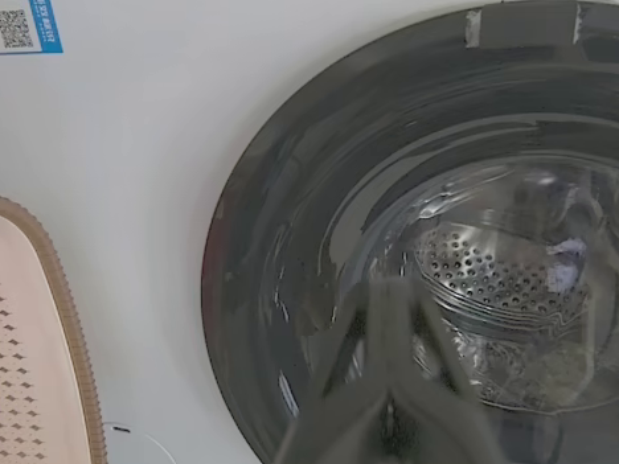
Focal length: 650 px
Input: Straight-line distance, point (48,60) to point (478,255)?
A. 68.4 centimetres
B. 33.8 centimetres
Output: B. 33.8 centimetres
Input: From the camera, how far is point (48,60)?
A. 48.1 centimetres
B. 68.4 centimetres
Output: A. 48.1 centimetres
Input: What's the distance to point (61,44) from the camera position?
A. 100.3 centimetres
B. 47.3 centimetres
Output: B. 47.3 centimetres
Input: What is the distance between the camera and point (599,451)?
A. 48.2 centimetres
B. 69.6 centimetres
Output: A. 48.2 centimetres
Input: Please report the distance between the lens and point (488,269).
A. 48.9 centimetres
B. 29.9 centimetres
C. 79.7 centimetres
Output: A. 48.9 centimetres
